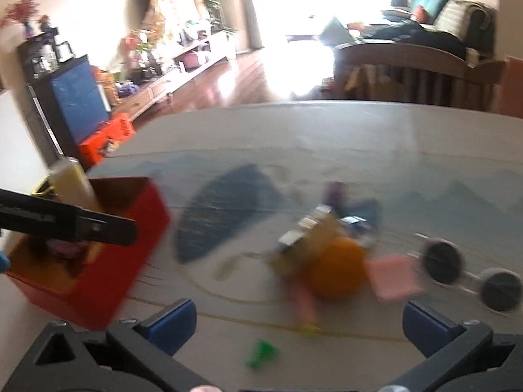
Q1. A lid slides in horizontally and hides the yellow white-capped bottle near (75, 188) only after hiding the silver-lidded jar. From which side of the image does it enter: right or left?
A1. right

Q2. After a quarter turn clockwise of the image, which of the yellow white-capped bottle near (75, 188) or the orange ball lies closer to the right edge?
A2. the yellow white-capped bottle

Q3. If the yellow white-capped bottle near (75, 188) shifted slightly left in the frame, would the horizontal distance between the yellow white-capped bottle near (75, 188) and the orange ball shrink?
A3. no

